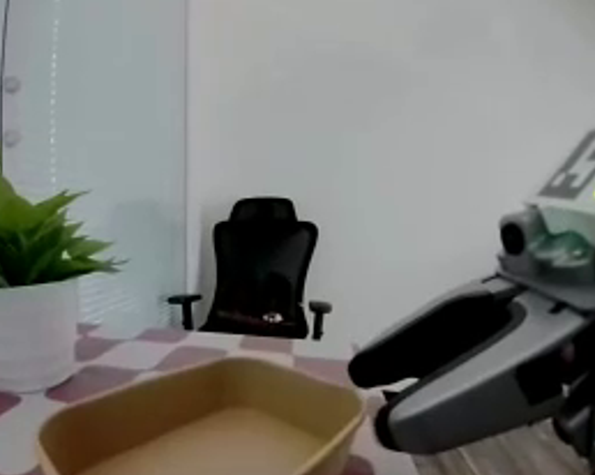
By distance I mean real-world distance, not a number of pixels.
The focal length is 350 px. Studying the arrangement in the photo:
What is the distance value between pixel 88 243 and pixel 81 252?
1.2 cm

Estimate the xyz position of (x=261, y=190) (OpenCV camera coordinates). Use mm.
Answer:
(-170, -234, 1773)

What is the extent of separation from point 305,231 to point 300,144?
431 mm

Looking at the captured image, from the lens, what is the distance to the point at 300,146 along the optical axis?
1.780 m

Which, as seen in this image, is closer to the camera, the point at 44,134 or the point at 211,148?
the point at 44,134

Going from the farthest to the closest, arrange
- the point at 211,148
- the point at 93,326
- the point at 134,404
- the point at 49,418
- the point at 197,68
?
the point at 211,148
the point at 197,68
the point at 93,326
the point at 134,404
the point at 49,418

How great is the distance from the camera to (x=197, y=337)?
16.38 inches

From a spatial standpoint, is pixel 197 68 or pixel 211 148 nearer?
pixel 197 68

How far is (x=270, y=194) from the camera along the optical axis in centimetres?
177.3

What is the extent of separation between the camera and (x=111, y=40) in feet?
2.969

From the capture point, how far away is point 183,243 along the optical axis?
1479 millimetres

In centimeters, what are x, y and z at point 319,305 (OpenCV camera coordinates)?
(8.4, 24.2, 128.1)

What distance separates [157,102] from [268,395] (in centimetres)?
126.3

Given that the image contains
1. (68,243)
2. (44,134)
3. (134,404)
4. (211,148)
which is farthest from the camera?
(211,148)

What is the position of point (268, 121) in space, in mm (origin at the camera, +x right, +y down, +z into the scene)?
(-125, -574, 1779)

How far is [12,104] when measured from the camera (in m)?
0.514

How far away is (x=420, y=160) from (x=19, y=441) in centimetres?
188.5

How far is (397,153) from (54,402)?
1801mm

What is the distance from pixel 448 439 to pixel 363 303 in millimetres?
1686

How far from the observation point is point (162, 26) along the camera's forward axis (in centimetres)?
126.0

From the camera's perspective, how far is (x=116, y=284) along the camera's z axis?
911 mm

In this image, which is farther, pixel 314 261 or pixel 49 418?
pixel 314 261

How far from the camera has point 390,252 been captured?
1.780 meters
